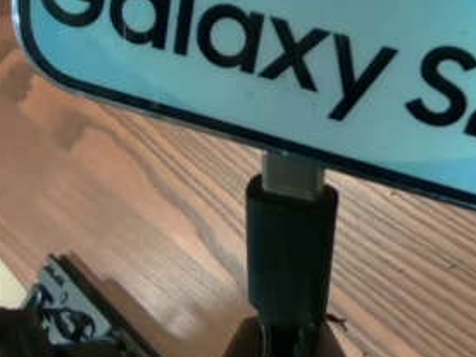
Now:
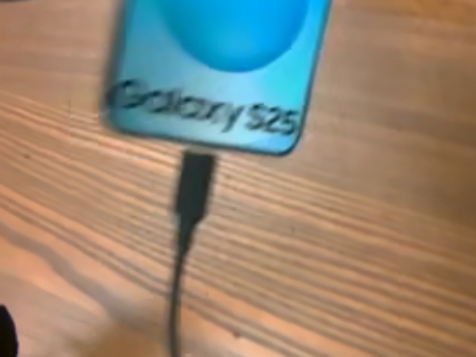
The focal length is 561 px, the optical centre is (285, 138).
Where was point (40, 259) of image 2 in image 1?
[186, 220]
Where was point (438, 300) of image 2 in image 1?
out of view
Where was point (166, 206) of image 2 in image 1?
hidden
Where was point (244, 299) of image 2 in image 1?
[381, 320]
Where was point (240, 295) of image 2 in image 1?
[378, 315]
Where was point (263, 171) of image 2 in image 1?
hidden
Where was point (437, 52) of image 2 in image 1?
out of view
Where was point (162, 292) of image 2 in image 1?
hidden
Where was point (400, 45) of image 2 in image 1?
out of view
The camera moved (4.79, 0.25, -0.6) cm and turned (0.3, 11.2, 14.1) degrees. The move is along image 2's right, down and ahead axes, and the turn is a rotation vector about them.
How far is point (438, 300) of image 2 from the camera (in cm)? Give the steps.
In image 1: out of view, so can't triangulate
Estimated depth: about 34.0 cm
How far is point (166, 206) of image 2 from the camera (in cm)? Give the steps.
In image 1: hidden, so can't triangulate
Estimated depth: about 42.5 cm
